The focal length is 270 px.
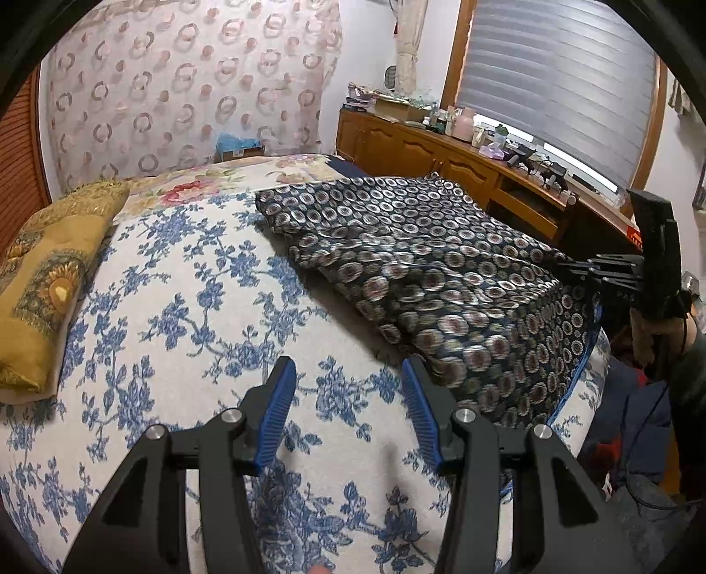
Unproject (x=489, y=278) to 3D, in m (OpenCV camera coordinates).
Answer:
(0.116, -0.014, 0.207)

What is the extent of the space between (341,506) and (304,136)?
2.27 meters

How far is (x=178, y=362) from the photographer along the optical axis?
0.15 metres

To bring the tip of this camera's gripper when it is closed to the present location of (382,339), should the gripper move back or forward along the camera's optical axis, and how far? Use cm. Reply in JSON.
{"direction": "forward", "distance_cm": 6.4}

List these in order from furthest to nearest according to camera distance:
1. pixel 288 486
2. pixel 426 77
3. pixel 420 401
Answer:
1. pixel 426 77
2. pixel 288 486
3. pixel 420 401

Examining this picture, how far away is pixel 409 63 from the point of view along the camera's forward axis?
150.3cm

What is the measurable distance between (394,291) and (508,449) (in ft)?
0.43

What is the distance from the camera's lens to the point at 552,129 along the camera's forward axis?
106.6cm

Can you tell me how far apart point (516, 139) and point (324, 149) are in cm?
153.4

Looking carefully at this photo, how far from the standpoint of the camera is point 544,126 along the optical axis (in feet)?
3.62

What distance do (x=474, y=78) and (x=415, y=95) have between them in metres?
0.49

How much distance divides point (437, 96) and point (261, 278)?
2.12 metres

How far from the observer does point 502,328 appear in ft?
0.54

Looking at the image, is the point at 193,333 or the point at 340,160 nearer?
the point at 193,333

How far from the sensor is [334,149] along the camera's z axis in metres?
2.14

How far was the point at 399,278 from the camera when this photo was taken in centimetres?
18.6

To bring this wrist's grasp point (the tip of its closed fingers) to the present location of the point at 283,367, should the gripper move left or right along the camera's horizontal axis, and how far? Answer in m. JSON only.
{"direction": "left", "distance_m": 0.027}

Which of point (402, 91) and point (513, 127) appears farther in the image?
point (402, 91)

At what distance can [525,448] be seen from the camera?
0.06m

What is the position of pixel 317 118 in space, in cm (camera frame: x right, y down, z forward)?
(-25.9, -140.1, 183.3)

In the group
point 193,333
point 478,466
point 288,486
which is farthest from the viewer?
point 193,333

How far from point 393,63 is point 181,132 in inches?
71.49

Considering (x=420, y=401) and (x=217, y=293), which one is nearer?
(x=420, y=401)

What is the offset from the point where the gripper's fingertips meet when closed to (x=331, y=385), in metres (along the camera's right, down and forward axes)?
(-0.011, 0.021, 0.031)

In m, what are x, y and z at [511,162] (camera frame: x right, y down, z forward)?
(0.839, -0.690, 1.117)

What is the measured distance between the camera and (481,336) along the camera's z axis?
0.16 meters

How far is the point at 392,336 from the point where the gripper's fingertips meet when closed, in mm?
57
